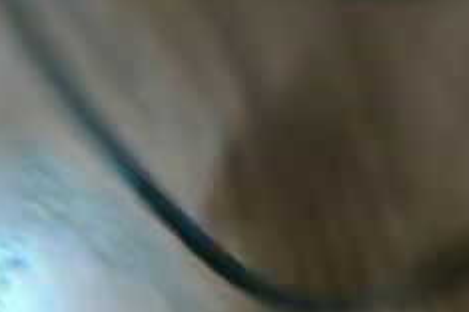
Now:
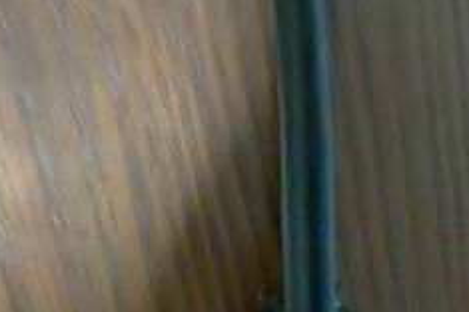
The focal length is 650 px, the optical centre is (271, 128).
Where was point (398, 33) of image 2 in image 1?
out of view
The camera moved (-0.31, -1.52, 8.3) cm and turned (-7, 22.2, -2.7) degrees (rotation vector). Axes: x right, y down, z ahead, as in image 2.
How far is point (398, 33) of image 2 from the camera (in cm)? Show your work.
In image 1: out of view, so can't triangulate
Depth ≈ 9.8 cm
